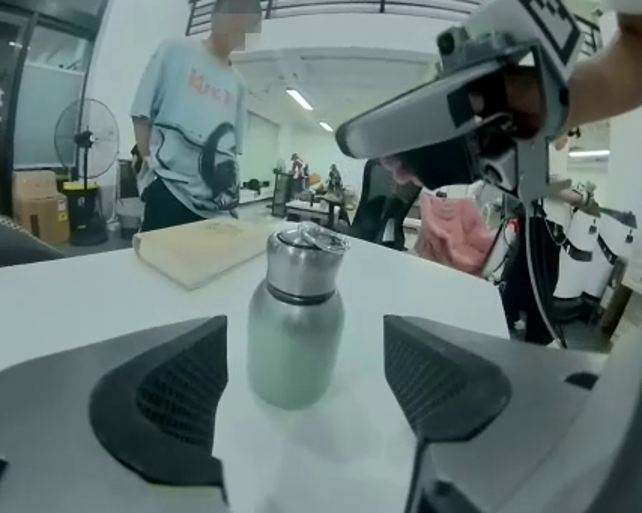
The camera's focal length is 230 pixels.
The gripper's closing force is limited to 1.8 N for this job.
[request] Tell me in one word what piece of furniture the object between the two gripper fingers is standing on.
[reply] Table
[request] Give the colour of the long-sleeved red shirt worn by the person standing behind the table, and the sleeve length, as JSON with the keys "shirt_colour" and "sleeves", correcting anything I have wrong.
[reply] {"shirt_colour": "light blue", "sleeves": "short"}
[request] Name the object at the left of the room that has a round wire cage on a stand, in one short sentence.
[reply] It is an electric fan.
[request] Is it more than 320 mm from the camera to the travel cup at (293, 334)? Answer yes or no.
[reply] no
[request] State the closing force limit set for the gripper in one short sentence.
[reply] The closing force limit is 1.8 N.
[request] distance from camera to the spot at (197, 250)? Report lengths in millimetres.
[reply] around 305 mm
